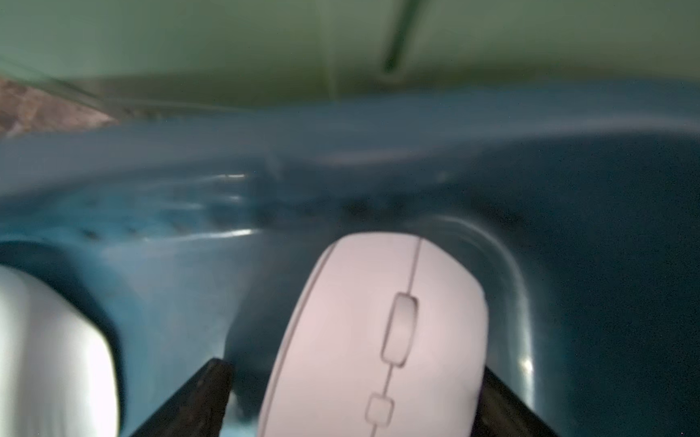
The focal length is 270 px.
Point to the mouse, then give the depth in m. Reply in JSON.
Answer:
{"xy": [373, 333], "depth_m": 0.066}

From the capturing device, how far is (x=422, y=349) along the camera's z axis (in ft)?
0.221

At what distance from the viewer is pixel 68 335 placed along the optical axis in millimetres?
83

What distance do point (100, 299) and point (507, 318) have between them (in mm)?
150

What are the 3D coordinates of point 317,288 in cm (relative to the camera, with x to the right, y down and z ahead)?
(-0.8, 1.7, 6.9)

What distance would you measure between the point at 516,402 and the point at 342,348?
1.92 inches

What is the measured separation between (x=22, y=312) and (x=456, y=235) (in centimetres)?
13.6

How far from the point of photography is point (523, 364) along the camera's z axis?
0.102 m

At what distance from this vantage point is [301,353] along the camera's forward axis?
0.064 metres

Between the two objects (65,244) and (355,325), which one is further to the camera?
(65,244)

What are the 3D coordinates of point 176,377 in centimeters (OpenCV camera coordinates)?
(-6.6, 5.6, 9.9)

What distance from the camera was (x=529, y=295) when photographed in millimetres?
100

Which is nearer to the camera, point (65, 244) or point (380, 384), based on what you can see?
point (380, 384)

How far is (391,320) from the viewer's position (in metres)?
0.067

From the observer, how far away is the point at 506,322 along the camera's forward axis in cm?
10.2

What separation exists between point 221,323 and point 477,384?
85 millimetres

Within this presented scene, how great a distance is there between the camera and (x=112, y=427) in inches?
3.71
